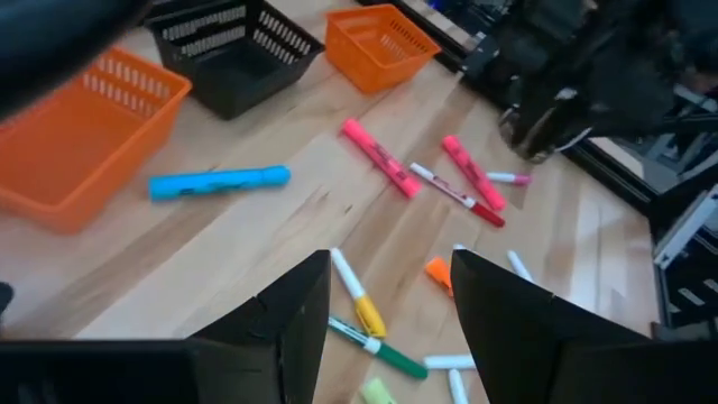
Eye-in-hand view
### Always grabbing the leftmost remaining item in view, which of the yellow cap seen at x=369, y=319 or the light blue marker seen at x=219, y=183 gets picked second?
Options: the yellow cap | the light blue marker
the yellow cap

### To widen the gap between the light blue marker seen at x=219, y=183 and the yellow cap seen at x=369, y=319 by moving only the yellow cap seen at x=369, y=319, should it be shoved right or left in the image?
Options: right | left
right

